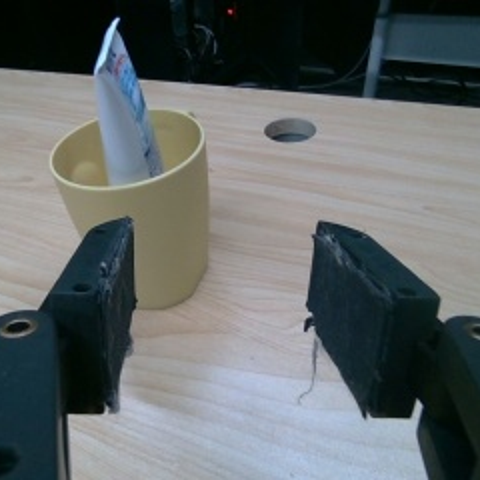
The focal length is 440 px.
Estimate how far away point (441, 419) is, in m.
0.07
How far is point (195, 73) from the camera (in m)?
1.80
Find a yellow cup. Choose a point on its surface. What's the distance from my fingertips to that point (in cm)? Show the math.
Where the fingertips would meet: pixel (221, 265), depth ≈ 11.2 cm
Yellow cup: pixel (163, 203), depth ≈ 21.8 cm
Forward = object depth - fingertip depth = 21.8 - 11.2 = 10.6 cm
Right of the fingertips ≈ -2.1 cm
Down from the fingertips ≈ -2.5 cm
Distance = sqrt(forward^2 + right^2 + down^2) = sqrt(10.6^2 + (-2.1)^2 + (-2.5)^2) = 11.1 cm
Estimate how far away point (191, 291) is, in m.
0.28
